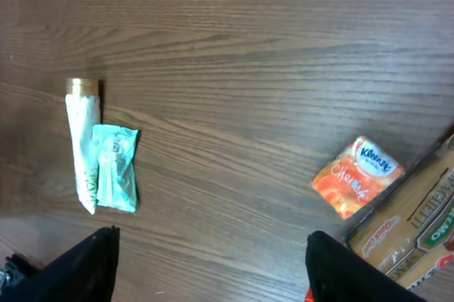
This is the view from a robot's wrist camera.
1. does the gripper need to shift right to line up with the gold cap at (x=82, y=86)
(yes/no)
no
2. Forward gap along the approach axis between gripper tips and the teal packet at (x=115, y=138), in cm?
It's 32.7 centimeters.
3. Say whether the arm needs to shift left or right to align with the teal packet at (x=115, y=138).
Left, as far as I can tell.
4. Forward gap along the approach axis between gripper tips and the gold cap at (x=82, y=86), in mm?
362 millimeters ahead.
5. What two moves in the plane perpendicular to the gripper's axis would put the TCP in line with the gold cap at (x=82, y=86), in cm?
The sideways and vertical offset from the gripper's axis to the gold cap at (x=82, y=86) is 19.9 centimeters to the left and 4.7 centimeters down.
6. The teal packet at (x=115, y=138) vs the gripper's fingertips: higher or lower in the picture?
In the picture, the teal packet at (x=115, y=138) appears higher than the gripper's fingertips.
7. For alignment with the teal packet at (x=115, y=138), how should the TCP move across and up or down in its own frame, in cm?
Go 14.7 centimeters to the left and 11.6 centimeters down.
